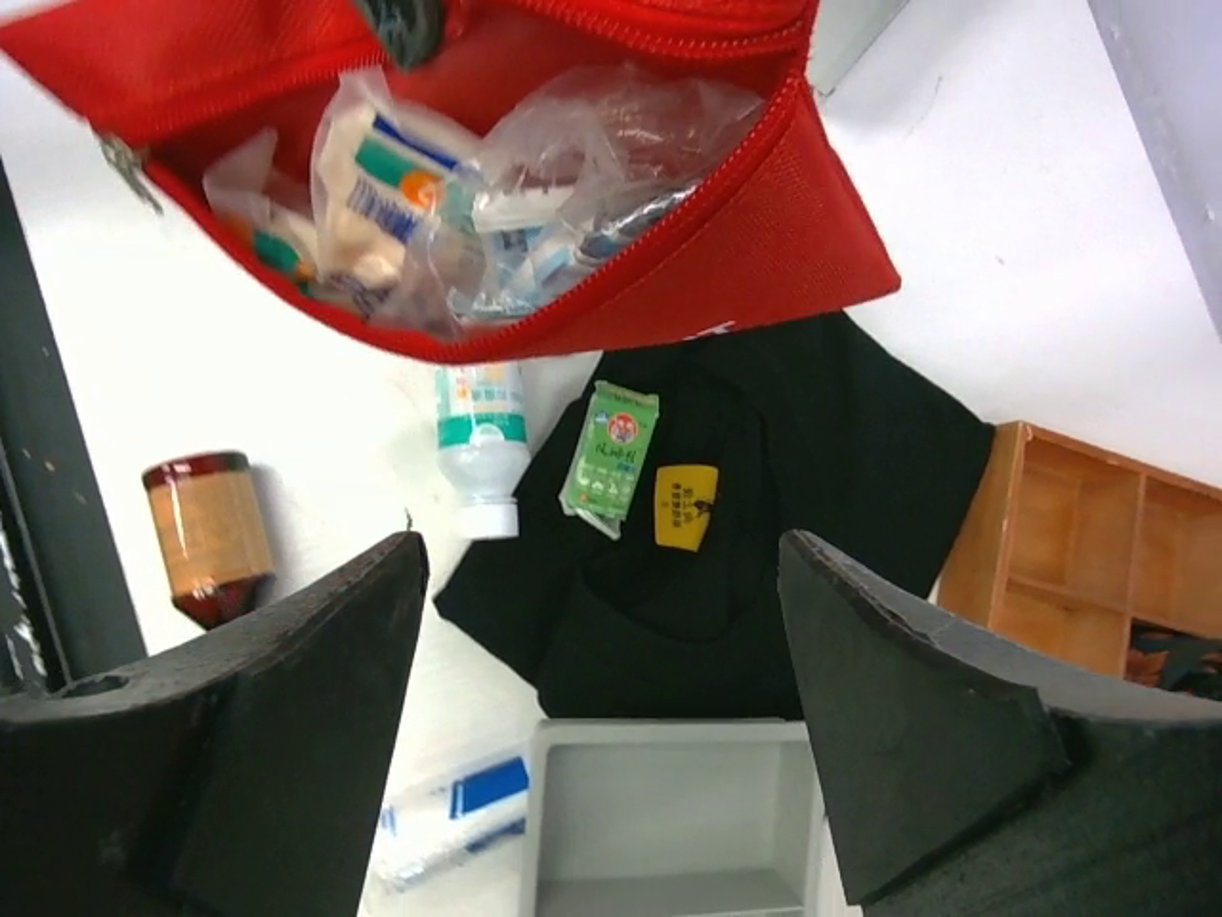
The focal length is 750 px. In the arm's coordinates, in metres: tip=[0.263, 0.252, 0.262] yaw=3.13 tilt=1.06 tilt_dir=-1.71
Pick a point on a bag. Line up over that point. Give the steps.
Bag: pixel (774, 239)
Going straight down, the gripper lands at: (498, 567)
Error right in the image ≈ 0.030 m
Error up in the image ≈ 0.058 m
Image right, in the arm's axes = (cos(yaw), sin(yaw)) = (cos(3.13), sin(3.13)) = (-1.000, 0.012)
Image up, in the arm's axes = (-sin(yaw), cos(yaw)) = (-0.012, -1.000)
Move = error right × image right + error up × image up = 0.030 × (-1.000, 0.012) + 0.058 × (-0.012, -1.000) = (-0.031, -0.058) m
Goal = tip + move = (0.263, 0.252) + (-0.031, -0.058) = (0.232, 0.194) m
Length of the move = √((-0.031)² + (-0.058)²) = 0.066 m
Lined up before moving (within 0.02 m)? 0.066 ≥ 0.02, so no
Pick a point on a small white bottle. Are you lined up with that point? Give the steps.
Small white bottle: pixel (482, 400)
Going straight down, the gripper lands at: (498, 567)
Error right in the image ≈ -0.012 m
Error up in the image ≈ 0.079 m
Image right, in the arm's axes = (cos(yaw), sin(yaw)) = (cos(3.13), sin(3.13)) = (-1.000, 0.012)
Image up, in the arm's axes = (-sin(yaw), cos(yaw)) = (-0.012, -1.000)
Move = error right × image right + error up × image up = -0.012 × (-1.000, 0.012) + 0.079 × (-0.012, -1.000) = (0.011, -0.079) m
Goal = tip + move = (0.263, 0.252) + (0.011, -0.079) = (0.274, 0.173) m
Length of the move = √(0.011² + (-0.079)²) = 0.080 m
Lined up (within 0.02 m)? 0.080 ≥ 0.02, so no
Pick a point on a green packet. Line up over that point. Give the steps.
Green packet: pixel (621, 419)
Going straight down, the gripper lands at: (498, 567)
Error right in the image ≈ 0.057 m
Error up in the image ≈ 0.073 m
Image right, in the arm's axes = (cos(yaw), sin(yaw)) = (cos(3.13), sin(3.13)) = (-1.000, 0.012)
Image up, in the arm's axes = (-sin(yaw), cos(yaw)) = (-0.012, -1.000)
Move = error right × image right + error up × image up = 0.057 × (-1.000, 0.012) + 0.073 × (-0.012, -1.000) = (-0.058, -0.072) m
Goal = tip + move = (0.263, 0.252) + (-0.058, -0.072) = (0.205, 0.180) m
Length of the move = √((-0.058)² + (-0.072)²) = 0.092 m
Lined up before moving (within 0.02 m)? 0.092 ≥ 0.02, so no
